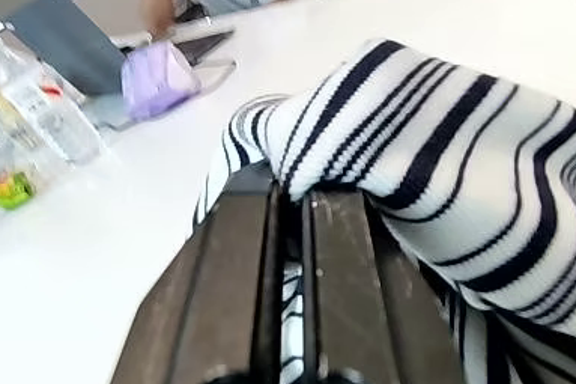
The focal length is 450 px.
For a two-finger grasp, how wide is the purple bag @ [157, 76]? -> 4.8 in wide.
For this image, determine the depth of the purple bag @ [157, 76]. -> About 28.3 in.
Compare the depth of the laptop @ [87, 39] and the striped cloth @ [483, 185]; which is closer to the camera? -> The striped cloth.
